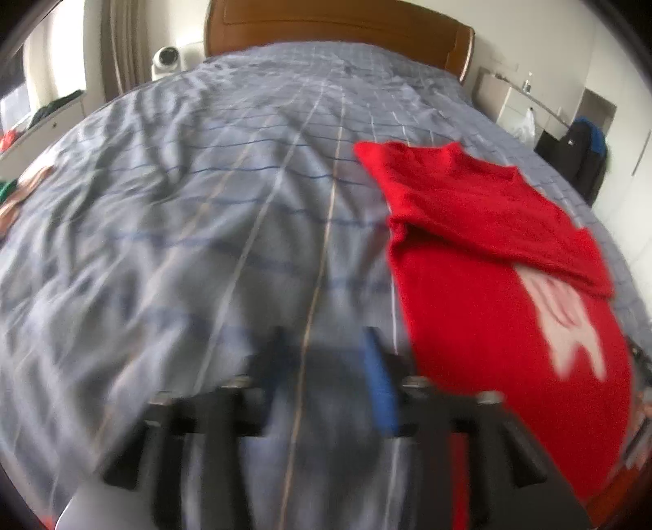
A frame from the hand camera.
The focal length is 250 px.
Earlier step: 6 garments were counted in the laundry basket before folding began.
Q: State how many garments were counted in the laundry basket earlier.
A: 6 garments
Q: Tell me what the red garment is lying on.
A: The red garment is lying on the bed.
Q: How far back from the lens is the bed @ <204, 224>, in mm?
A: About 155 mm
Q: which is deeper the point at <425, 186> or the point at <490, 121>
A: The point at <490, 121>
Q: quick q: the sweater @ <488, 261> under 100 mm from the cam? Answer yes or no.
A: No
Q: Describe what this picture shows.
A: A gripper's view of a bedroom, with its dark jaws in front of a bed that has a wooden headboard, a grey-blue cover and a red fuzzy garment on it.
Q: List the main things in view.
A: Bed, wooden headboard, red garment, curtain, white cabinets, gripper jaws
